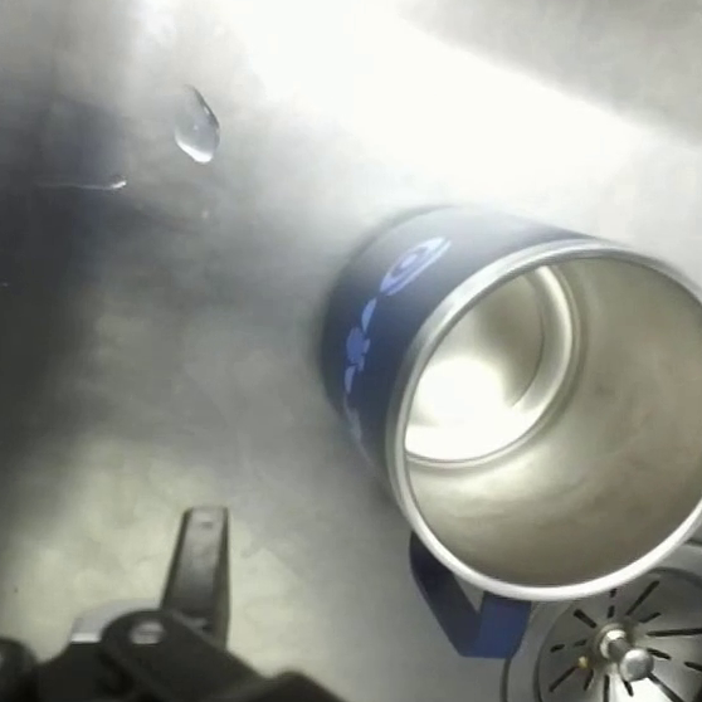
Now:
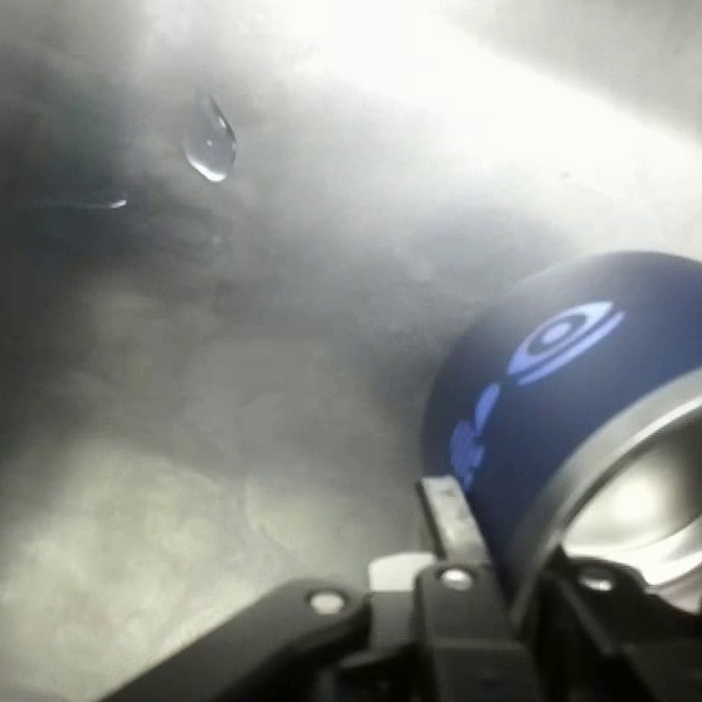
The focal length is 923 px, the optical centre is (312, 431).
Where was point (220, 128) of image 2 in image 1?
[205, 116]
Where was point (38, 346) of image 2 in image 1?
[51, 315]
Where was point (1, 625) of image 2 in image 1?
[25, 573]
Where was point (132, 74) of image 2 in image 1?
[128, 71]
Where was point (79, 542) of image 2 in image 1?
[93, 493]
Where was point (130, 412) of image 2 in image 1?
[135, 371]
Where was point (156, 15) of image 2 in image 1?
[145, 19]
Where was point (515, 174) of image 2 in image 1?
[462, 147]
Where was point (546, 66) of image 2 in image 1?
[484, 53]
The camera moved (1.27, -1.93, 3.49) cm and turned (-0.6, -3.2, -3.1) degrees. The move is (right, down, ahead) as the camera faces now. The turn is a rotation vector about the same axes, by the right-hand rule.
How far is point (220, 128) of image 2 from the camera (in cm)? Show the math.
Match in image 1: (205, 116)
Lens distortion: small
Without the rotation = (205, 116) rotated by (0.6, 3.2, 3.1) degrees = (274, 103)
Shift in x = 274 − 220 = 54 px
Pixels from centre = 274 − 312 = -38 px
Depth = (focal length × move right − pixels from centre × move ahead) ÷ shift = (923 × 1.27 − (-38) × 3.49) ÷ 54 = (1172.21 − (-132.62)) ÷ 54 = 1304.83 ÷ 54 = 24.2 cm
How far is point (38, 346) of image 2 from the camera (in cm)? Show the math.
Match in image 1: (51, 315)
Lens distortion: small
Without the rotation = (51, 315) rotated by (0.6, 3.2, 3.1) degrees = (112, 294)
Shift in x = 112 − 38 = 74 px
Pixels from centre = 112 − 312 = -200 px
Depth = (focal length × move right − pixels from centre × move ahead) ÷ shift = (923 × 1.27 − (-200) × 3.49) ÷ 74 = (1172.21 − (-698)) ÷ 74 = 1870.21 ÷ 74 = 25.3 cm
